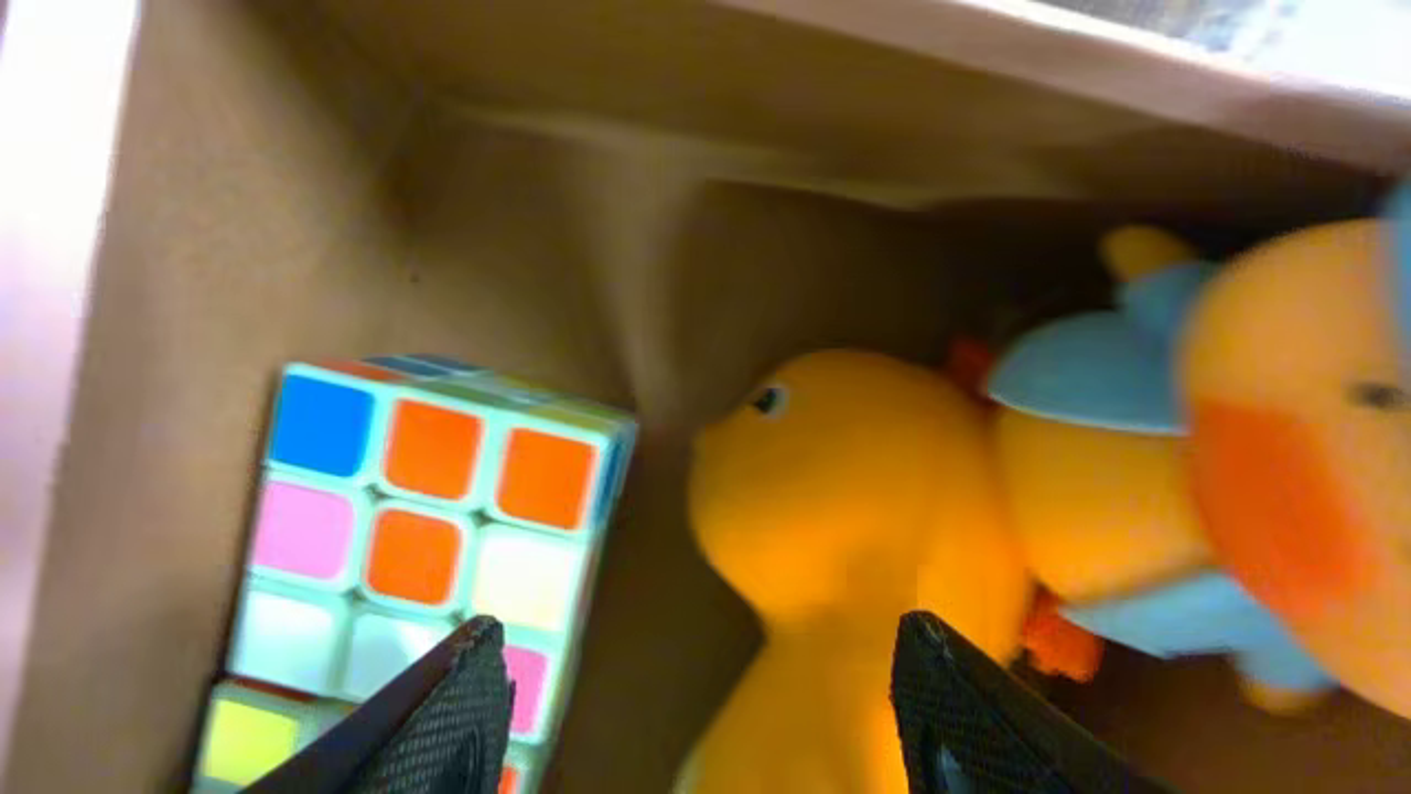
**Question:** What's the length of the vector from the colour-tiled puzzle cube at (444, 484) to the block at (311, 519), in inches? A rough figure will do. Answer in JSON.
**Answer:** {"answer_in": 1}

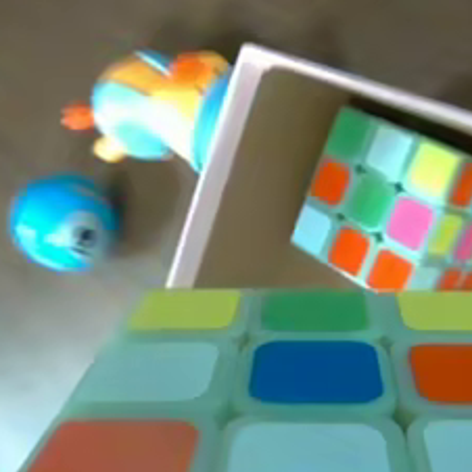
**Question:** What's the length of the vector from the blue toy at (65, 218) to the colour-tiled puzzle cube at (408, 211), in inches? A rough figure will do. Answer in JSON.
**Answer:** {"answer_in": 9}

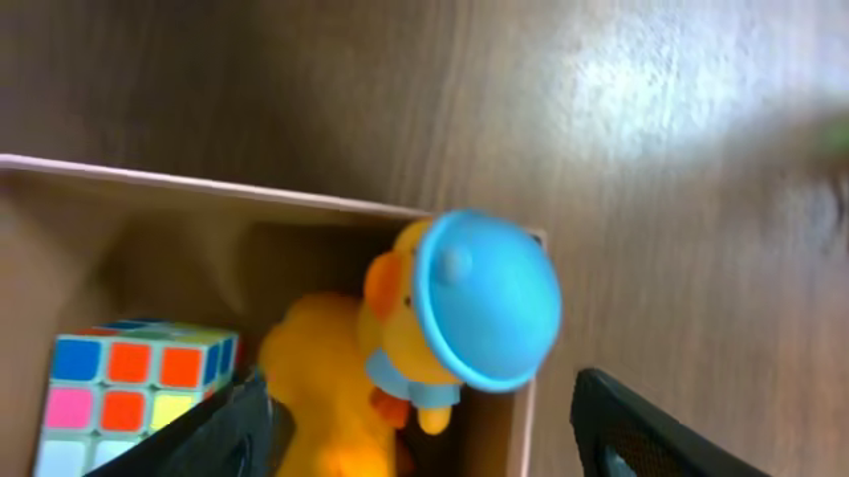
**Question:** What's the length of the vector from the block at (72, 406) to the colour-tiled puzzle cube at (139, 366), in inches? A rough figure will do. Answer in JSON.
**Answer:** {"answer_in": 1}

